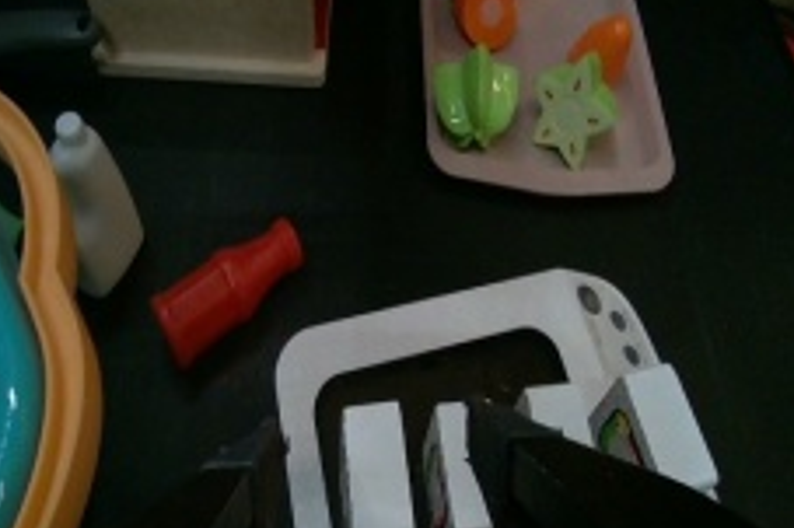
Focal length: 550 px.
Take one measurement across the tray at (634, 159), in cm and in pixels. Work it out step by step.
Physical span ≈ 14.7 cm
Opposite edges: (424, 47), (645, 47)
Apparent span = 645 - 424 = 221 px
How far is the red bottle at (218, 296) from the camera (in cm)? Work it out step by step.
Physical span ≈ 7.2 cm
Opposite edges: (166, 333), (300, 239)
Apparent span = sqrt((300 - 166)^2 + (333 - 239)^2) = 164 px
Distance = focal length * physical span / apparent span = 550 * 7.2 / 164 = 24.1 cm
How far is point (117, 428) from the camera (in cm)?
25.7
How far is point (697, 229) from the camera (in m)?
0.313
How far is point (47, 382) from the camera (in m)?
0.131
